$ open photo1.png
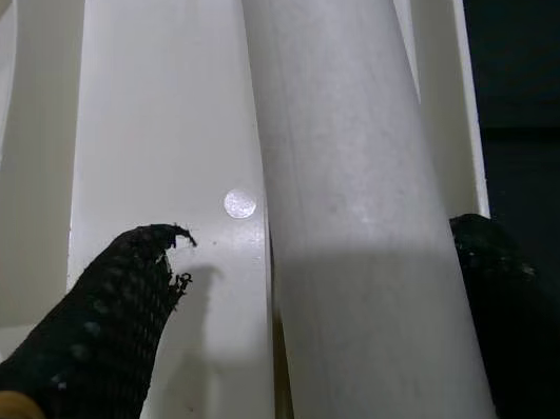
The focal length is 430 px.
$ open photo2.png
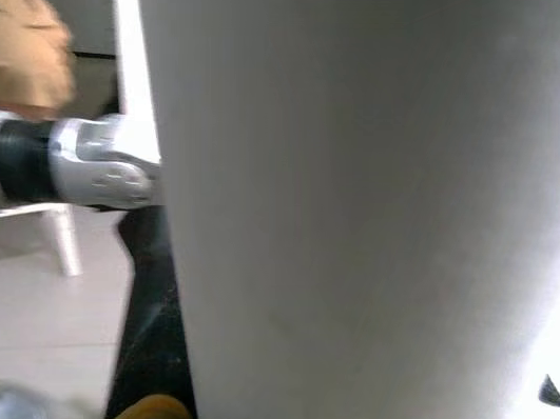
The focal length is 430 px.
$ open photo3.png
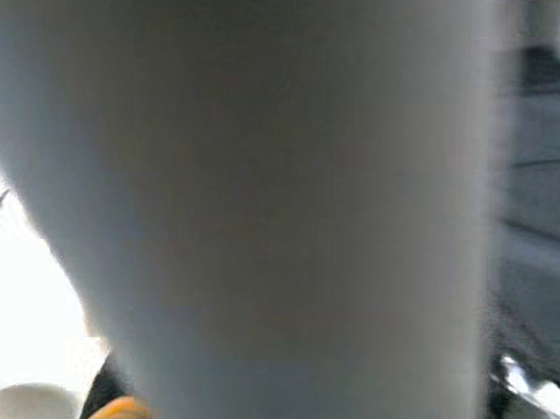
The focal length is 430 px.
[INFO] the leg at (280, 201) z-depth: 4.9 cm
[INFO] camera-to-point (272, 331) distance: 5.6 cm
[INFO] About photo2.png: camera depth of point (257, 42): 4.5 cm
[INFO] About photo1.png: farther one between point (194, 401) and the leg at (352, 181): point (194, 401)
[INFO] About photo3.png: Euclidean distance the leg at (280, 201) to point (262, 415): 3.5 cm
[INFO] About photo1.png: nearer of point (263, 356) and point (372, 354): point (372, 354)
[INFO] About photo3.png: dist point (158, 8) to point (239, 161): 1.9 cm
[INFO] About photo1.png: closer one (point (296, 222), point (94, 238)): point (296, 222)
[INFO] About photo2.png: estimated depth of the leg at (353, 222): 4.7 cm
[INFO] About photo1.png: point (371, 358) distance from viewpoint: 6.9 cm
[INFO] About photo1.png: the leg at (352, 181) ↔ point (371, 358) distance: 3.1 cm
